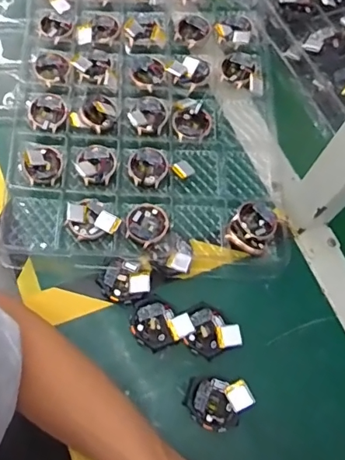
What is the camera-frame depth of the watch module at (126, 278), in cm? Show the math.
Edge pixels: (95, 281), (150, 281)
Actual size across the view ≈ 5.7 cm
Size in the image = 150 - 95 = 55 px
Focal length ≈ 470 px
Distance = focal length × actual size / size in the image = 470 × 5.7 / 55 = 48.7 cm
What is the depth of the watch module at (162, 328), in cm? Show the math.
Edge pixels: (136, 340), (187, 313)
Actual size across the view ≈ 5.8 cm
Size in the image = √((187 - 136)² + (340 - 313)²) = 58 px
Distance = focal length × actual size / size in the image = 470 × 5.8 / 58 = 47.0 cm
